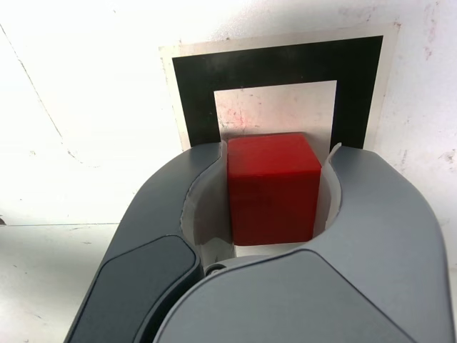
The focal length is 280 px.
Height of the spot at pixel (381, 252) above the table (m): 0.10
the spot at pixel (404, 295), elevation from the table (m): 0.11
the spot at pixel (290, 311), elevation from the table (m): 0.11
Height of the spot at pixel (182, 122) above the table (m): 0.00
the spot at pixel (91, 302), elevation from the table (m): 0.11
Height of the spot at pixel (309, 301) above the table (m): 0.11
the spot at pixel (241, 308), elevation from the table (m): 0.11
